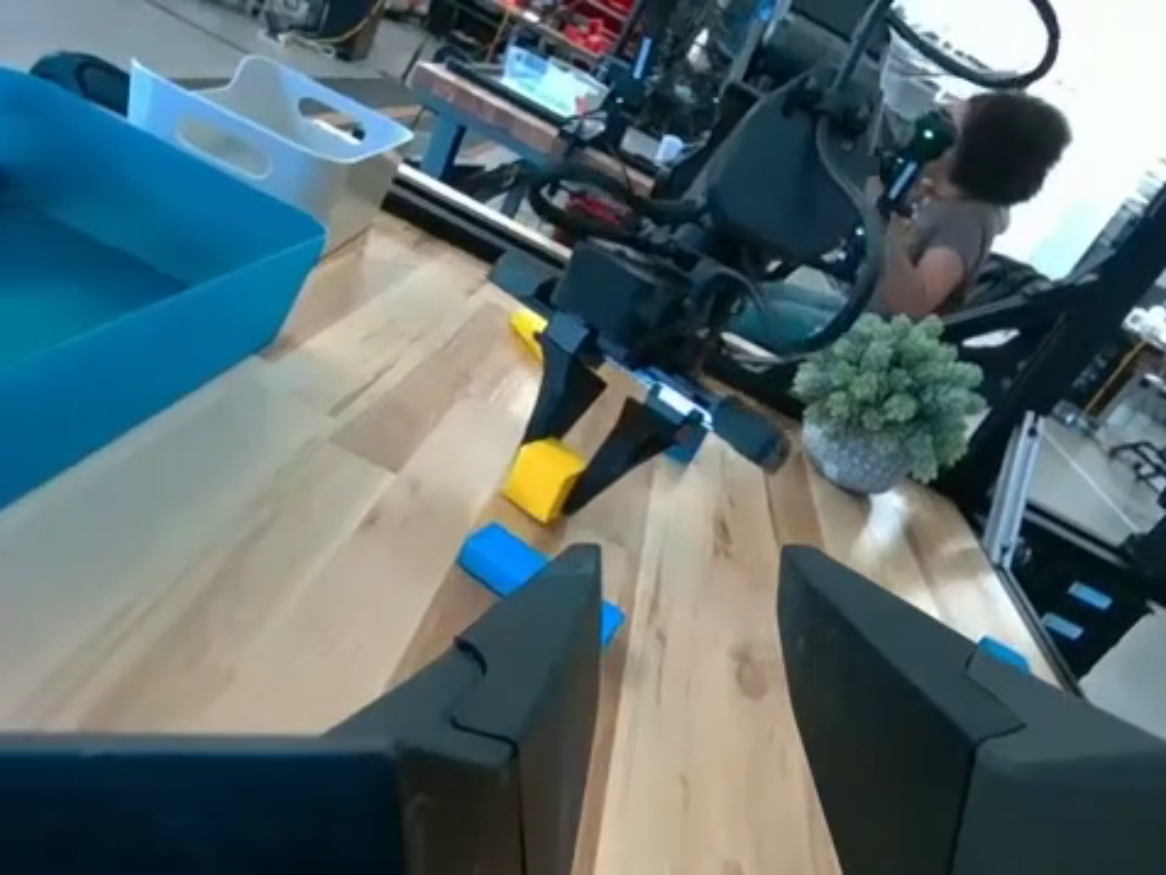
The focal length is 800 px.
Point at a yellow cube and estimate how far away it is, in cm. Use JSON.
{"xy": [546, 468], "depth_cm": 40.7}
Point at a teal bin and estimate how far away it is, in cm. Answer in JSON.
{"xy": [74, 270], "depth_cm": 40.1}
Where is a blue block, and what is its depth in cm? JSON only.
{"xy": [497, 558], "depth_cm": 35.0}
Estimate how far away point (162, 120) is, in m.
0.47
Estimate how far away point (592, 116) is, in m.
1.86
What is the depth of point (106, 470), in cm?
30.1
